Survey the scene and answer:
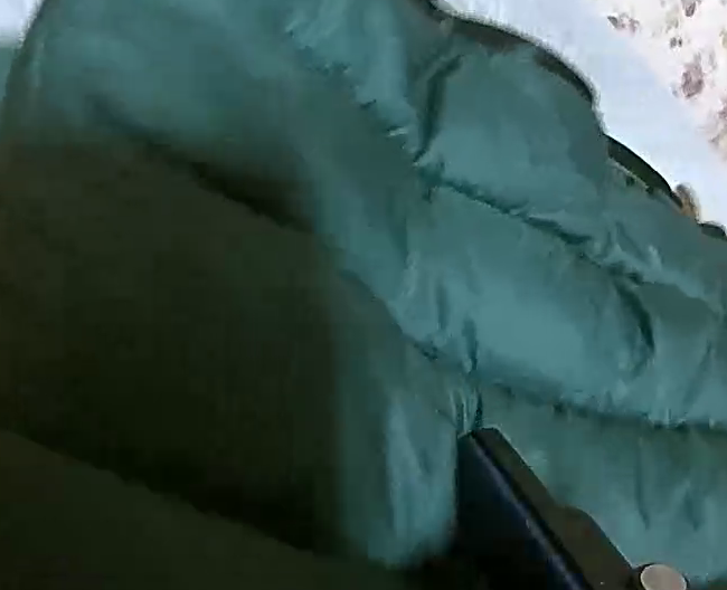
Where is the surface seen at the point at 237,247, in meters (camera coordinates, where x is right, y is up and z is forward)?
(-0.023, 0.009, 0.123)

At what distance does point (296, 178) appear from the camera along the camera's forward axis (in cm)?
13.7

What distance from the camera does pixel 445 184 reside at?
0.160 meters

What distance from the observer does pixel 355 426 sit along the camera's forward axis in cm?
12.0

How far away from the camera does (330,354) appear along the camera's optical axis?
123mm

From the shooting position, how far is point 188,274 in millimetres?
115

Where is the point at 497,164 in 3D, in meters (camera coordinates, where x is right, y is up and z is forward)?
(0.033, 0.030, 0.162)

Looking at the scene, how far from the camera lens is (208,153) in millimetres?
130

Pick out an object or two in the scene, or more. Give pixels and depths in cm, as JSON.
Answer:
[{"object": "green puffer jacket", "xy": [283, 188], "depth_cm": 13.6}]

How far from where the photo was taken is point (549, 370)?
15.6 centimetres

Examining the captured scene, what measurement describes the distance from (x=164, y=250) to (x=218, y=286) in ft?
0.037

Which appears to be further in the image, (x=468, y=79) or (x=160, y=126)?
(x=468, y=79)

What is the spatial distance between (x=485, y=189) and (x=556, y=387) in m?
0.049

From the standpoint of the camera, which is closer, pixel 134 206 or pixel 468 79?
pixel 134 206

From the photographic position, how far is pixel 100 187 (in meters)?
0.117

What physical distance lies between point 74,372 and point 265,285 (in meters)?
0.038

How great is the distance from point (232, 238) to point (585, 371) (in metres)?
0.090
